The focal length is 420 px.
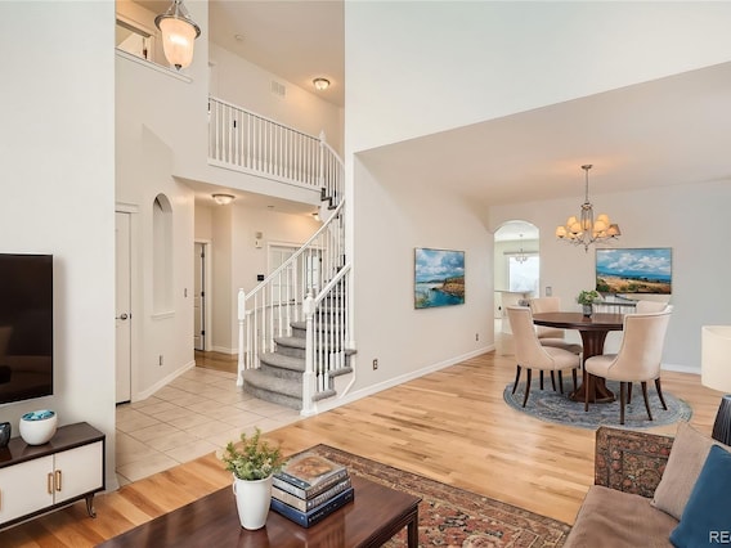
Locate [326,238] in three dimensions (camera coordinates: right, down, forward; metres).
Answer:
(-0.49, -0.45, 5.43)

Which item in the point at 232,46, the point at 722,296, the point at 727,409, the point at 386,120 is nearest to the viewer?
the point at 727,409

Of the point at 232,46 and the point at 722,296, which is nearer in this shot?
the point at 722,296

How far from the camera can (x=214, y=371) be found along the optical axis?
6147 mm

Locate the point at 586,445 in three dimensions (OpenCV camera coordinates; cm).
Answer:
(176, 137, 333)

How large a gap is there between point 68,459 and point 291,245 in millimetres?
6063

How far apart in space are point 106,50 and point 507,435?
4.09 m

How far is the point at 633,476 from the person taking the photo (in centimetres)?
188

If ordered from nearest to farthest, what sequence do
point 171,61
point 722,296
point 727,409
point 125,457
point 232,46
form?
point 727,409 < point 171,61 < point 125,457 < point 722,296 < point 232,46

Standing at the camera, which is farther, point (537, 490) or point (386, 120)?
point (386, 120)

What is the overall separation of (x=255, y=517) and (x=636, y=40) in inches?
143

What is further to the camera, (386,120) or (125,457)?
(386,120)

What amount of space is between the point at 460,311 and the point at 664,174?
3.25 metres

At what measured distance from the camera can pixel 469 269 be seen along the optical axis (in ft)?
22.5

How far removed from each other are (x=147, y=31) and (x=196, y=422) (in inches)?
205

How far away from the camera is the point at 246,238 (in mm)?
7445

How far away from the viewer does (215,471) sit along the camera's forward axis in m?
3.05

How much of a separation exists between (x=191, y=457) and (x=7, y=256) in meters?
1.85

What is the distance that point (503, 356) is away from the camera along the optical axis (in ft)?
22.7

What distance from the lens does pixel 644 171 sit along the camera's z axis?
5.11 m

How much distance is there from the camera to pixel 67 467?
2.39 meters

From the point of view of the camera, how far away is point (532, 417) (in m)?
4.01

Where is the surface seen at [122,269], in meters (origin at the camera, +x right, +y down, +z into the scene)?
(-2.61, -0.05, 4.69)
